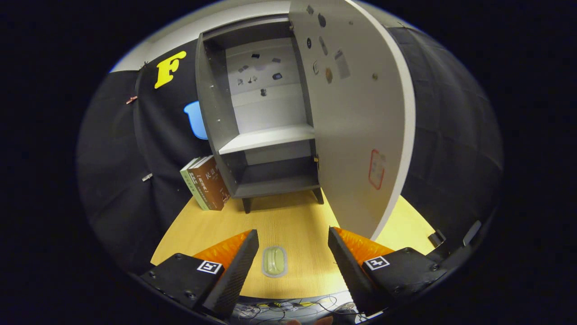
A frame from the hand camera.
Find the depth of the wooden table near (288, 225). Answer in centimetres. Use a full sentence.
The camera is separated from the wooden table near (288, 225) by 52.3 centimetres.
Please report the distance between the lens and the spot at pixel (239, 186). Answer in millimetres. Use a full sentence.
The spot at pixel (239, 186) is at a depth of 619 millimetres.
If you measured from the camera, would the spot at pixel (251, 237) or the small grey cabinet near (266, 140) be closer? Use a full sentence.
Comparing the spot at pixel (251, 237) and the small grey cabinet near (266, 140), the smaller distance from the camera belongs to the spot at pixel (251, 237).
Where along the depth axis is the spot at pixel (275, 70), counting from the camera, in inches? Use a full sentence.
From the viewpoint of this photo, the spot at pixel (275, 70) is 22.4 inches away.
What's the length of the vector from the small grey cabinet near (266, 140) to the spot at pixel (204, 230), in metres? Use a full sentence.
The 3D distance between the small grey cabinet near (266, 140) and the spot at pixel (204, 230) comes to 0.533 metres.
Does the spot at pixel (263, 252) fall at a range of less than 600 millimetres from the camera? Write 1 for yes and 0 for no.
1
